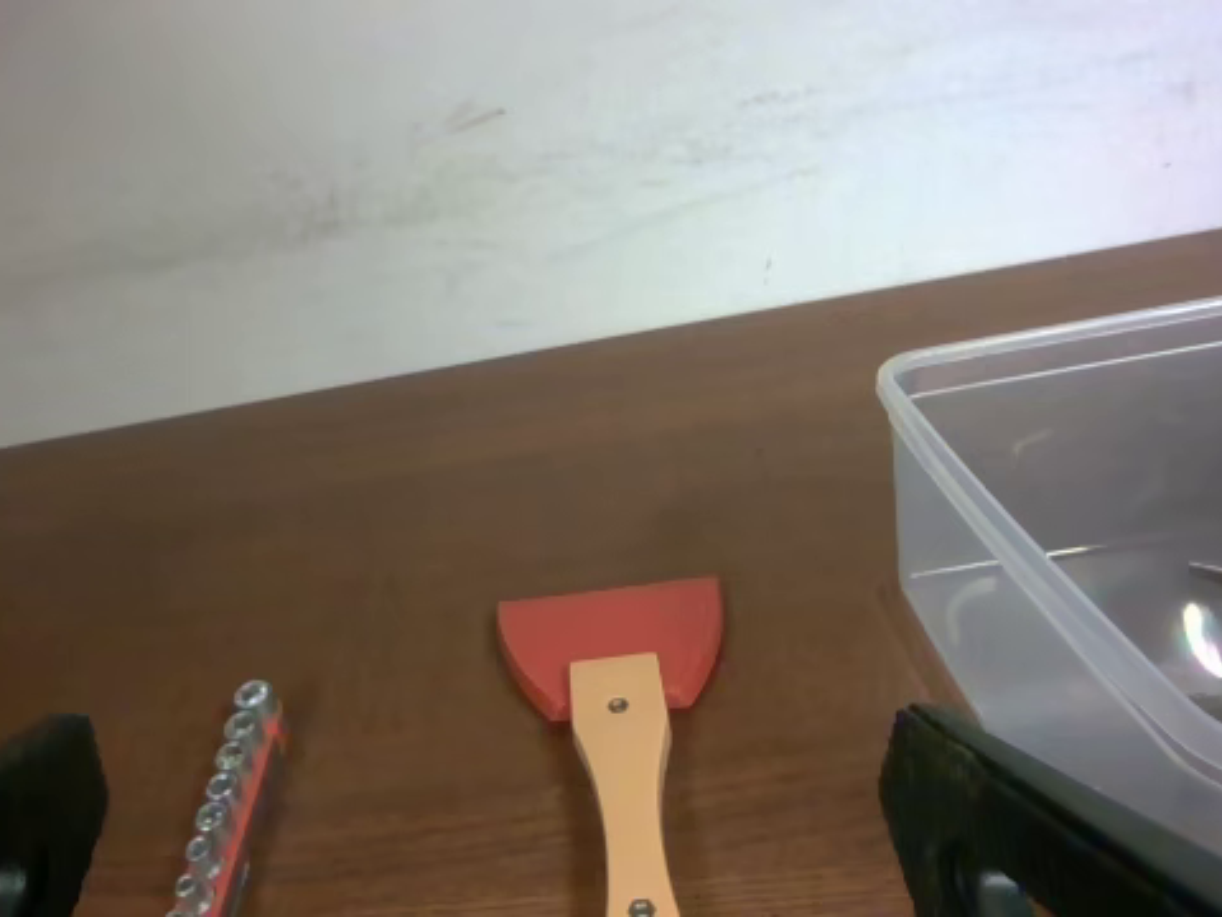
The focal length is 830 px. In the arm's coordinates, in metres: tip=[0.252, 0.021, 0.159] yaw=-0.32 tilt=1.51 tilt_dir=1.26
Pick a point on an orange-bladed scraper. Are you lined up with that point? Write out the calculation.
Orange-bladed scraper: at (612, 650)
Spot straight below the gripper: below the image
Error right in the image ≈ 0.015 m
Error up in the image ≈ 0.183 m
Image right, in the arm's axes = (cos(yaw), sin(yaw)) = (cos(-0.32), sin(-0.32)) = (0.949, -0.315)
Image up, in the arm's axes = (-sin(yaw), cos(yaw)) = (0.315, 0.949)
Move = error right × image right + error up × image up = 0.015 × (0.949, -0.315) + 0.183 × (0.315, 0.949) = (0.072, 0.169) m
Target = tip + move = (0.252, 0.021) + (0.072, 0.169) = (0.324, 0.190) m
Length of the move = √(0.072² + 0.169²) = 0.184 m
Lined up (within 0.02 m)? 0.184 ≥ 0.02, so no
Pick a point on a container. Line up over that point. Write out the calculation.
Container: at (1103, 436)
Spot straight below the gripper: below the image
Error right in the image ≈ 0.208 m
Error up in the image ≈ 0.204 m
Image right, in the arm's axes = (cos(yaw), sin(yaw)) = (cos(-0.32), sin(-0.32)) = (0.949, -0.315)
Image up, in the arm's axes = (-sin(yaw), cos(yaw)) = (0.315, 0.949)
Move = error right × image right + error up × image up = 0.208 × (0.949, -0.315) + 0.204 × (0.315, 0.949) = (0.262, 0.128) m
Target = tip + move = (0.252, 0.021) + (0.262, 0.128) = (0.514, 0.149) m
Length of the move = √(0.262² + 0.128²) = 0.292 m
Lined up already (within 0.02 m)? 0.292 ≥ 0.02, so no
